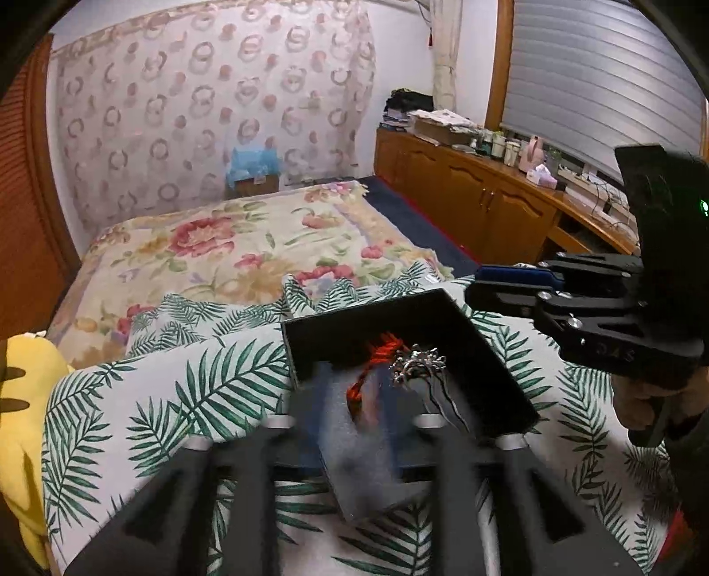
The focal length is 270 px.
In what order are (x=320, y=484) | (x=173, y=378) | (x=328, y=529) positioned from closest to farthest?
(x=328, y=529) → (x=320, y=484) → (x=173, y=378)

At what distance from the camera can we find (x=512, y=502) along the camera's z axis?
0.04 meters

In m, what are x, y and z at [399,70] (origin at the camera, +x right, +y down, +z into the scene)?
(0.348, -1.783, 1.516)

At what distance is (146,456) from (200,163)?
1.88 m

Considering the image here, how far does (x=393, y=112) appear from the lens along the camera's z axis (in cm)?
169.4

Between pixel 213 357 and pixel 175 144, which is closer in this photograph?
pixel 213 357

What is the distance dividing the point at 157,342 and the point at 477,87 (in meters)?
2.21

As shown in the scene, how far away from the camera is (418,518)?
13.0cm

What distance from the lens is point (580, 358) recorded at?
8.7 centimetres

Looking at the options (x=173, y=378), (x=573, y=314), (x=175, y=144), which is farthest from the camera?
(x=175, y=144)

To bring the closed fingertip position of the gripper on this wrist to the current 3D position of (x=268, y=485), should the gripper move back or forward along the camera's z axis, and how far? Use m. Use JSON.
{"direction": "back", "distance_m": 0.076}

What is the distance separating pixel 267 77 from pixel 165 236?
1283 mm

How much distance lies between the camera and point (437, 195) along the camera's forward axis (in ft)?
5.08

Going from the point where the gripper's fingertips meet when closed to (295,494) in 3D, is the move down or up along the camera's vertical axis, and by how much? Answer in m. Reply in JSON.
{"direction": "down", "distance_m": 0.087}

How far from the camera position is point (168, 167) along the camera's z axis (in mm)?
1327

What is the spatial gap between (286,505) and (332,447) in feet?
0.17

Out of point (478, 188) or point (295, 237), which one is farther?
point (478, 188)

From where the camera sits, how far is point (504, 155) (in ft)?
4.32

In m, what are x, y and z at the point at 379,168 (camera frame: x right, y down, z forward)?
(0.209, -1.065, 1.997)

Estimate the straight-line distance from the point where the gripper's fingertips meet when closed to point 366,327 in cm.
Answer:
6.9

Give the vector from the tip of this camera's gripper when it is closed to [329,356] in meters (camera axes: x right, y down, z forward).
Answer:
(-0.018, 0.007, 0.072)

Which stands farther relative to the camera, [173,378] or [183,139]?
[183,139]

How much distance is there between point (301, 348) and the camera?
0.19m

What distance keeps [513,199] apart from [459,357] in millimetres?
1262

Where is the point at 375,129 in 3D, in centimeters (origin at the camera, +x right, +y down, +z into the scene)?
(16.9, -136.6, 185.5)

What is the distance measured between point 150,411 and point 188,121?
6.044 ft

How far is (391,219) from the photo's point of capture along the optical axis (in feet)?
3.46
